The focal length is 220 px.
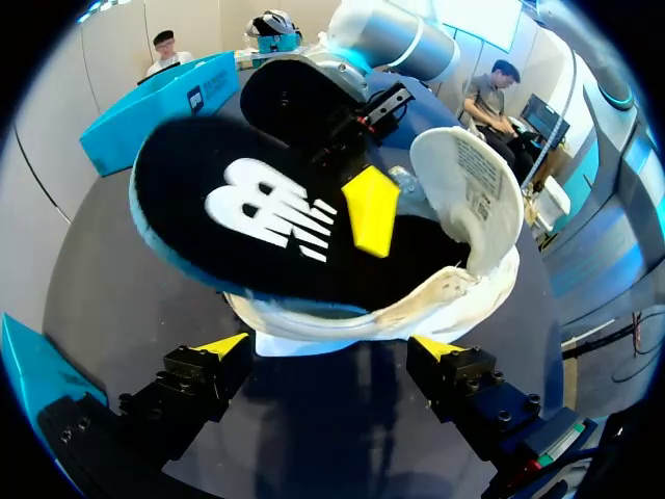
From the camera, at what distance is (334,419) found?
0.149 m

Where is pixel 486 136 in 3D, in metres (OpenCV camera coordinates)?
(1.150, -0.870, 1.141)

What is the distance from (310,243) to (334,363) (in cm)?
13.8

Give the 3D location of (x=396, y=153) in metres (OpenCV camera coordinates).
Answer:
(0.110, -0.170, 0.329)

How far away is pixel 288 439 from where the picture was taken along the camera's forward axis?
13.7 centimetres

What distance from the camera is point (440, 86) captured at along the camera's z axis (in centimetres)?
138.0

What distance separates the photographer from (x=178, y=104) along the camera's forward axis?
0.813ft

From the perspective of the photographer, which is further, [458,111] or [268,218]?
[458,111]

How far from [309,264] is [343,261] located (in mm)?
17

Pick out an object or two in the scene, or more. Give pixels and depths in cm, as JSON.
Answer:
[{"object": "insole", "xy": [269, 213], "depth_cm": 7.0}]

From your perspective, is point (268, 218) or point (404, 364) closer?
point (268, 218)

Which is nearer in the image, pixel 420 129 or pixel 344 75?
pixel 344 75

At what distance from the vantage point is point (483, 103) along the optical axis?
3.641ft

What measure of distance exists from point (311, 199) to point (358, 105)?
0.326ft

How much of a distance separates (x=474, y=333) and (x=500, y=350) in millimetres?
49

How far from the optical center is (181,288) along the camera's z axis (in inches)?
7.65

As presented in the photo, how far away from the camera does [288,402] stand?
15.4cm

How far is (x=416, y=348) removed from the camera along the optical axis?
0.329ft
